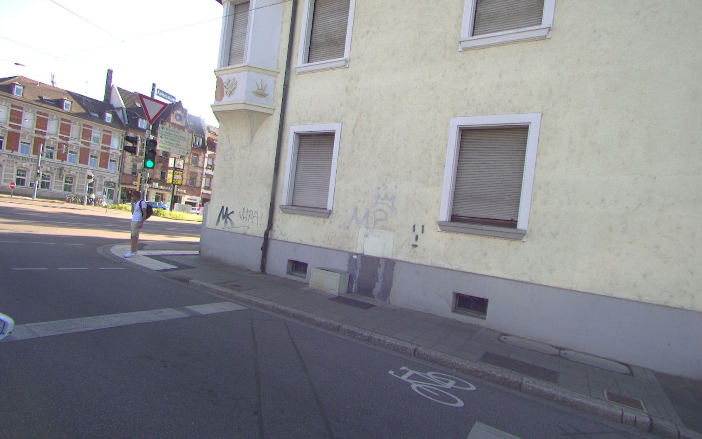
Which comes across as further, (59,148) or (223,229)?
(59,148)

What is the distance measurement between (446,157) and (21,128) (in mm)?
57709

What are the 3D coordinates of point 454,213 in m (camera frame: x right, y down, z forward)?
(1.93, -0.29, 6.87)

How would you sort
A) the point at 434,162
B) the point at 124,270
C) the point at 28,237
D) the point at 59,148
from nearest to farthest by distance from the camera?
the point at 434,162
the point at 124,270
the point at 28,237
the point at 59,148

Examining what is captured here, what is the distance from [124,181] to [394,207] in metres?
59.9

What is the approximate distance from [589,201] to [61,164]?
6048cm

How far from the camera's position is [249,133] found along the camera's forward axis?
9524 mm

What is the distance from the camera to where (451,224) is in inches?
260

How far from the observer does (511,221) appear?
6.39m

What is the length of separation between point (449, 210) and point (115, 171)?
199ft

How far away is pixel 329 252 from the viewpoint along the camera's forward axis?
317 inches

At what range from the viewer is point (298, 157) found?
29.4 feet

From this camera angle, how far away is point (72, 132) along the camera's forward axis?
49.0 m

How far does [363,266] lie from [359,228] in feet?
2.64

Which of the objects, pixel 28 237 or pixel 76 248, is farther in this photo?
pixel 28 237

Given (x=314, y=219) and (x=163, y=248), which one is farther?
(x=163, y=248)

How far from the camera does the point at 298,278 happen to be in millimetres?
8432

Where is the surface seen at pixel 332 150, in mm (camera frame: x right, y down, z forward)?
(-470, -1764, 8406)

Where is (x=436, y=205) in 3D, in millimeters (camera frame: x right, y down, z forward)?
(1597, -447, 6920)

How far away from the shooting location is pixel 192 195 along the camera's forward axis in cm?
6486

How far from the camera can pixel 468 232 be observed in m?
6.50

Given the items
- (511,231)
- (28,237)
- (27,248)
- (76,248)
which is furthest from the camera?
(28,237)

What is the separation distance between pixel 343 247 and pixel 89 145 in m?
57.6
